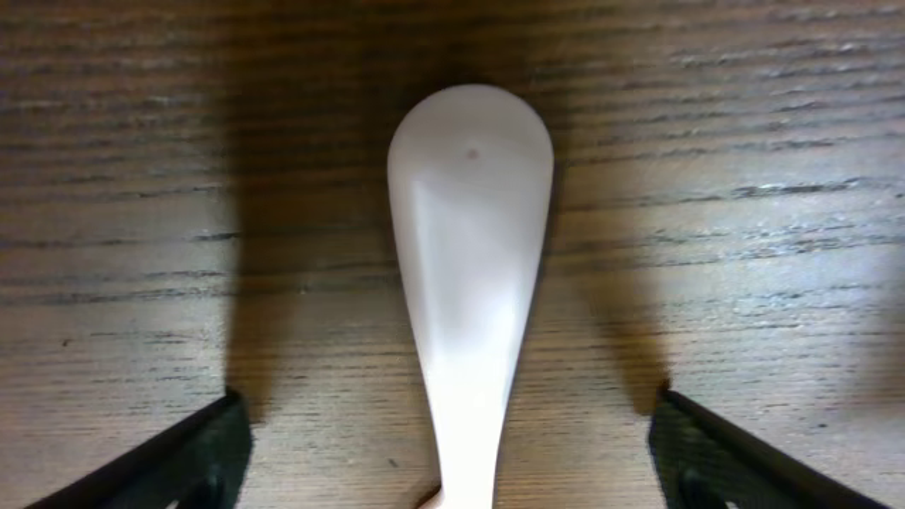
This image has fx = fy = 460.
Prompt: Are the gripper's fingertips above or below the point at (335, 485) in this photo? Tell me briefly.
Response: The gripper's fingertips appear above the point at (335, 485) in the photo.

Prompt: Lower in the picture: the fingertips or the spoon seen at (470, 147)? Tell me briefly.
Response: The fingertips are lower in the picture.

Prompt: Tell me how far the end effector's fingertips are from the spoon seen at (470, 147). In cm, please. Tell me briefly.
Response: The straight-line distance between the gripper tips and the spoon seen at (470, 147) is 6.1 centimetres.

